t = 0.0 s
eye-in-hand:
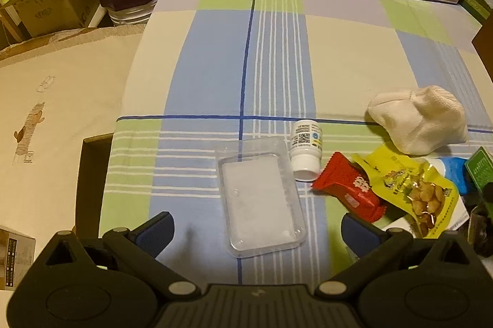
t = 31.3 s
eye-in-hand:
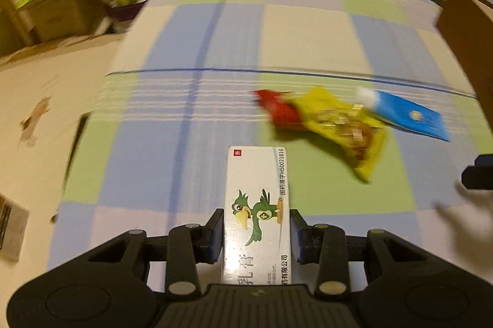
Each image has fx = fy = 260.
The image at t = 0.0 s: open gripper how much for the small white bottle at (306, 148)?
2.6 cm
